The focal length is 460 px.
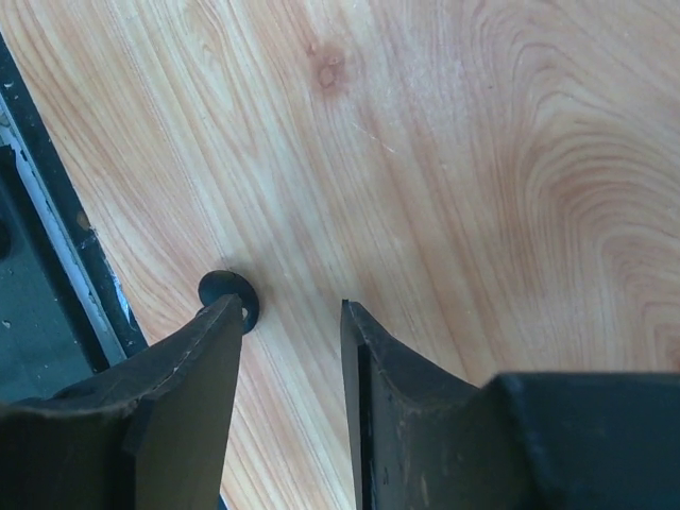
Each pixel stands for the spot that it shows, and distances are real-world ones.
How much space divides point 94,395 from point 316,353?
0.323ft

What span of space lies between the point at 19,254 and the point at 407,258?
0.174m

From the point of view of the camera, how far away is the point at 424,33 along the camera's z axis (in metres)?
0.127

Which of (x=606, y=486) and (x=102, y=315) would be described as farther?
(x=102, y=315)

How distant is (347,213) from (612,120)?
75 mm

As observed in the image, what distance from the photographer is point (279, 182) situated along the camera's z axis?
0.150m

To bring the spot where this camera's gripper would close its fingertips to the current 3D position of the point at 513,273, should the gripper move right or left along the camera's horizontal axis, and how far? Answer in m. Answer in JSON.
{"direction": "right", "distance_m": 0.067}

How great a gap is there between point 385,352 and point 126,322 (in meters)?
0.156

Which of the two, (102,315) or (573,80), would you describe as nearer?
(573,80)

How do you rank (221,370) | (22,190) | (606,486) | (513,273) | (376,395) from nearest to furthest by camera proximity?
(606,486), (376,395), (221,370), (513,273), (22,190)

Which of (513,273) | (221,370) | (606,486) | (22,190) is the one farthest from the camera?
(22,190)

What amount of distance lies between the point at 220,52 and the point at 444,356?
0.400ft

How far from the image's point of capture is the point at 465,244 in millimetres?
137

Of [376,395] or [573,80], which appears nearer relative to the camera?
[376,395]

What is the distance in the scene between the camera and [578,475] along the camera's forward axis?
0.104ft

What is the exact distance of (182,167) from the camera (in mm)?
160

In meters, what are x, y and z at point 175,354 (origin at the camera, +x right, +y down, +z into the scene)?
(-0.034, 0.021, 0.093)

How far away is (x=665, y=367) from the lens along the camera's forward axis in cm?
12.9

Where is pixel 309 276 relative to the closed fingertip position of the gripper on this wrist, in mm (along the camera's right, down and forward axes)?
(6, -10, 6)

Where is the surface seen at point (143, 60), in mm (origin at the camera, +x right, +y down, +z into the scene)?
(-69, -69, 155)

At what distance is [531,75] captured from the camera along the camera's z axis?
122 millimetres

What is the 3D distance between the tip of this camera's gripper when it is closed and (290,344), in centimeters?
2.1

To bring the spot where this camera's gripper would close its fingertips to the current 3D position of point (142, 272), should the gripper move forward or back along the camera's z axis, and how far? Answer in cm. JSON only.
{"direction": "forward", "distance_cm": 2.8}

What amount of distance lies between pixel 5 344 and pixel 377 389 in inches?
8.49

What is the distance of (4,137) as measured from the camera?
19.9 cm

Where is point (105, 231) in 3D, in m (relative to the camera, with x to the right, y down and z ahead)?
(-0.095, -0.010, 0.177)

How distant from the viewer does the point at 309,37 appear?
0.137 m
